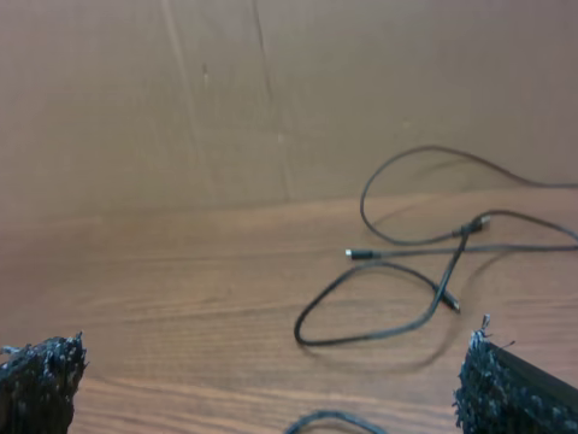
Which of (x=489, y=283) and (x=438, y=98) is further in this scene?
(x=438, y=98)

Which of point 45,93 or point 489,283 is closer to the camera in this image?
point 489,283

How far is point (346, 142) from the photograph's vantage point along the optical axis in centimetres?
60.7

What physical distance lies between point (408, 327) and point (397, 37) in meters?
0.39

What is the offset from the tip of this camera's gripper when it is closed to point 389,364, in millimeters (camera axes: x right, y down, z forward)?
(88, 89, 235)

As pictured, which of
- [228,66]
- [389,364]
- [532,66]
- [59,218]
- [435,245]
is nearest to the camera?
[389,364]

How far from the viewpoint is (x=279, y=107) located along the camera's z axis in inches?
23.80

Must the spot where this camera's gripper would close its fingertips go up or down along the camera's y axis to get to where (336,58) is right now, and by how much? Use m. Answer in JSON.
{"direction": "up", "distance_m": 0.260}

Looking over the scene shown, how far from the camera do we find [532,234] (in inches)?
18.31

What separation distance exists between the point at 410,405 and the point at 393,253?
209 millimetres

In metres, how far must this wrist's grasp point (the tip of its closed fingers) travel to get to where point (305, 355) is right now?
0.28

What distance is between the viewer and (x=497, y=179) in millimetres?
583

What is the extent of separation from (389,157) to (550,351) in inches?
13.89

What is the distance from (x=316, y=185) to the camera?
0.65 m

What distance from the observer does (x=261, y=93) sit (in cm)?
60.0

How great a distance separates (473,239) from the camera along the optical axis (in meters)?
0.47

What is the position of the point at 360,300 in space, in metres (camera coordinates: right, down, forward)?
(0.074, 0.087, 0.409)

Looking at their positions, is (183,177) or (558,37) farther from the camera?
(183,177)

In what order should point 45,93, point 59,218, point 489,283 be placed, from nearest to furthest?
1. point 489,283
2. point 45,93
3. point 59,218

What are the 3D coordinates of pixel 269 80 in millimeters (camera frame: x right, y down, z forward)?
(-31, -207, 589)

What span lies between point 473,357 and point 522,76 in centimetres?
54.7

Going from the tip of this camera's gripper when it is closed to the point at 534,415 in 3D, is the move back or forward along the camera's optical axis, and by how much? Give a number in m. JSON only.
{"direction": "back", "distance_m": 0.022}

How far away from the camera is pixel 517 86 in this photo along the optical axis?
527 mm

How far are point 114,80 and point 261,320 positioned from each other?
0.48 metres

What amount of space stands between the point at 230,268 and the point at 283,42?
33.1cm

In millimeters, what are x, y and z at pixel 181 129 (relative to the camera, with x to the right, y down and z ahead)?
(-183, -148, 652)

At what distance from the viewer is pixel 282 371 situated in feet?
1.12
